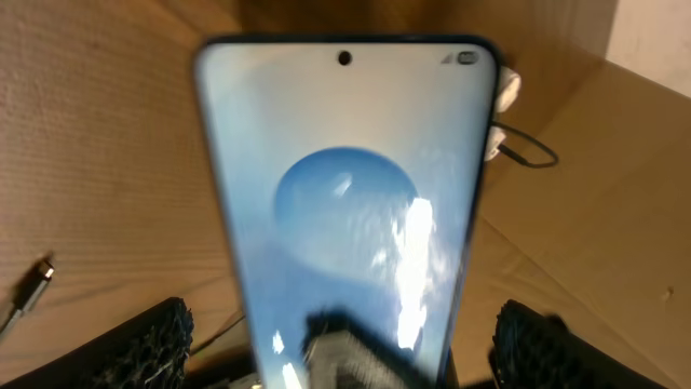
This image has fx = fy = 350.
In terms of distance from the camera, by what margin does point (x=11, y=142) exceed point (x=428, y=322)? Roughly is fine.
That's about 3 cm.
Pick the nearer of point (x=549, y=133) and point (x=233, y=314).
Pretty sure it's point (x=233, y=314).
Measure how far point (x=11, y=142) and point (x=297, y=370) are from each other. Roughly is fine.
~16 cm
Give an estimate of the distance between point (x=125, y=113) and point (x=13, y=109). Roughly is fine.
The distance is about 4 cm.
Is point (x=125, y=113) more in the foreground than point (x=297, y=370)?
no
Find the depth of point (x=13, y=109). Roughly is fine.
Its depth is about 14 cm.
